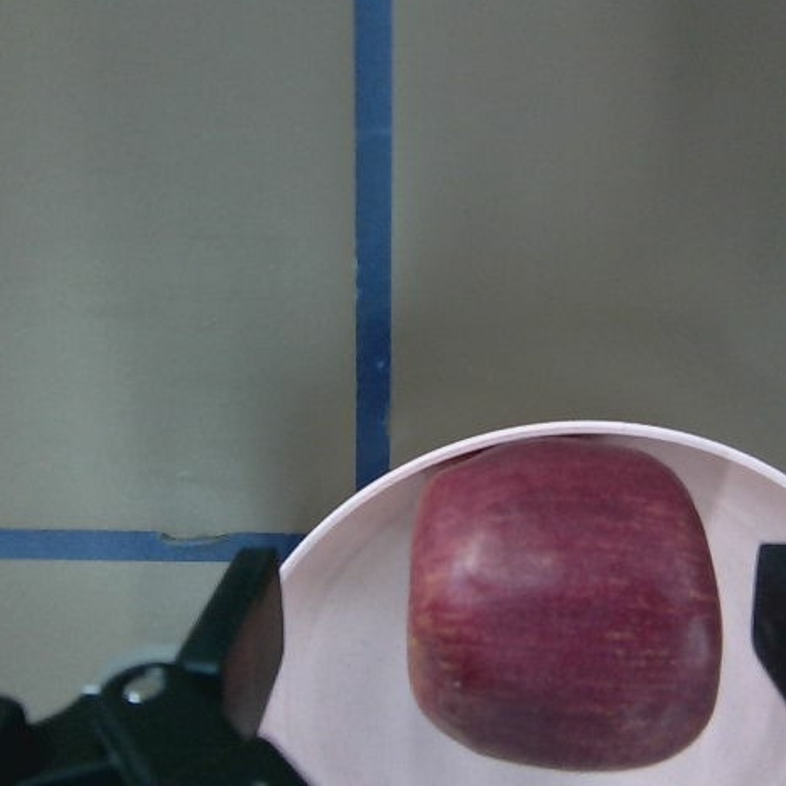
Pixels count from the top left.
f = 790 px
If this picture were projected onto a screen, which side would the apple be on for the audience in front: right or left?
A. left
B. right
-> B.
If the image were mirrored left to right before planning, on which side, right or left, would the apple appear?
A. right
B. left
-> B.
